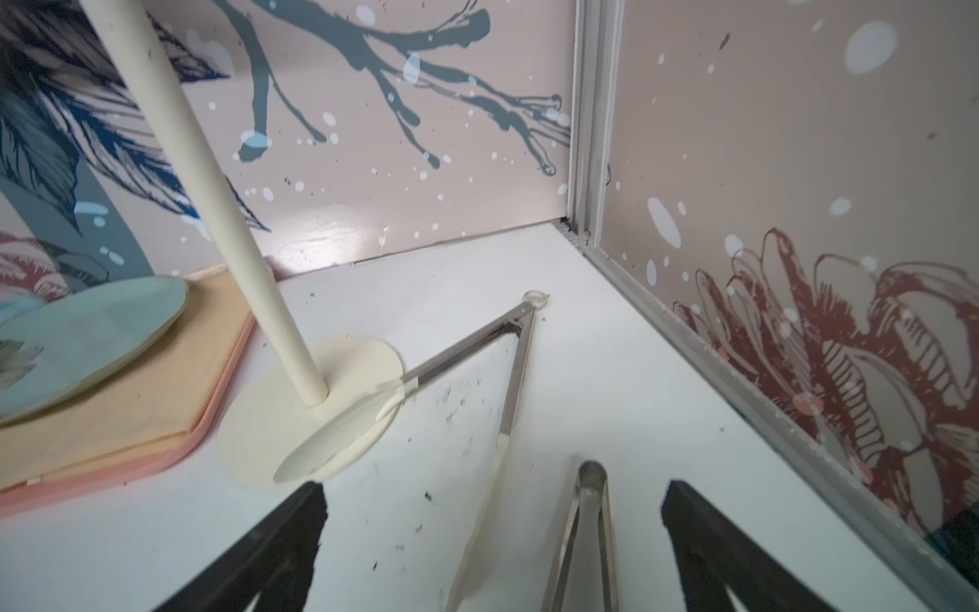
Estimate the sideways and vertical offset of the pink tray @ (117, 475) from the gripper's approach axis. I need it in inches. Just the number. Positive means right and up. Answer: [-10.0, -4.4]
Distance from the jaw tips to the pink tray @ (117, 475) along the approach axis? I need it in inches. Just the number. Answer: 3.7
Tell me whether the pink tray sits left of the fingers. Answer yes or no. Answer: Yes.
